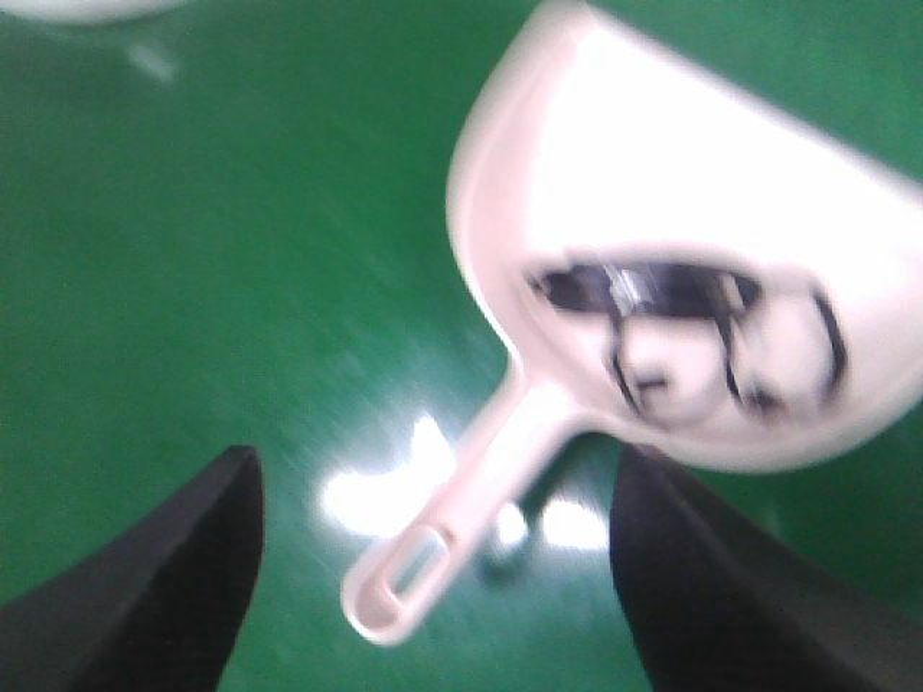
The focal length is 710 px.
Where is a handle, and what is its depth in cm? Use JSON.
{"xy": [398, 580], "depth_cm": 29.4}
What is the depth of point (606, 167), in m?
0.37
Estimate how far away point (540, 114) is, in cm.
38.4
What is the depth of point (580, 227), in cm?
37.4
